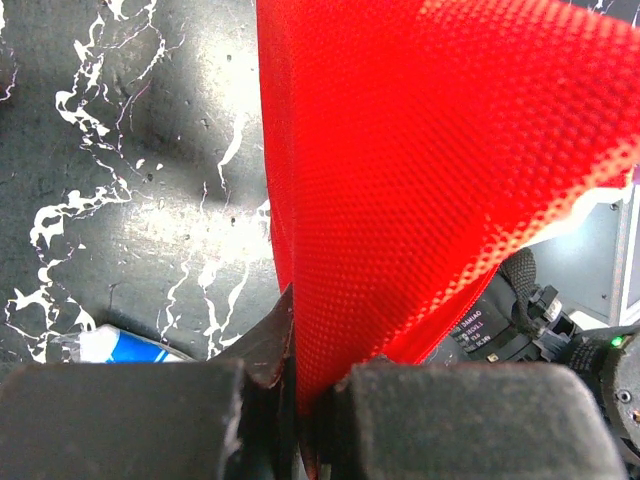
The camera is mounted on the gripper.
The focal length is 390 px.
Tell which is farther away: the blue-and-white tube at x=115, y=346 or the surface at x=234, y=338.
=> The surface at x=234, y=338.
